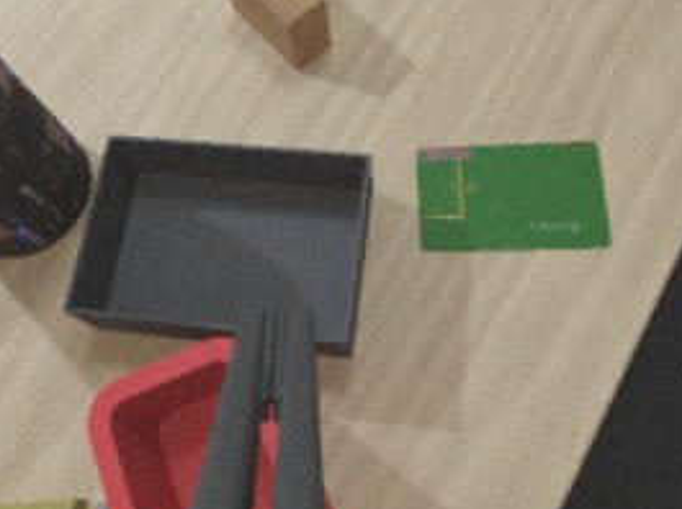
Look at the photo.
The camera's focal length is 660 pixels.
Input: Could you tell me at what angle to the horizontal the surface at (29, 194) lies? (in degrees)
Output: 90 degrees
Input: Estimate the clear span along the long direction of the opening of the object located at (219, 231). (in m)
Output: 0.116 meters
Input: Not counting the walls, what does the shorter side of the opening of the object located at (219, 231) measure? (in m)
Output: 0.079 meters
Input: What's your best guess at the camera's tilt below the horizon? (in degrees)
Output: 71 degrees
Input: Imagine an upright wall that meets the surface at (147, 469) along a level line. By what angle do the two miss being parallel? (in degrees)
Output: 0 degrees
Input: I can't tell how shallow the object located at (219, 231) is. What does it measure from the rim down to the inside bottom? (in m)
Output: 0.035 meters
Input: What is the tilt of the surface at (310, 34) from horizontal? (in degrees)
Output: 90 degrees
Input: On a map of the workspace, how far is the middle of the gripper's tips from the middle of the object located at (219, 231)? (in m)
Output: 0.074 meters
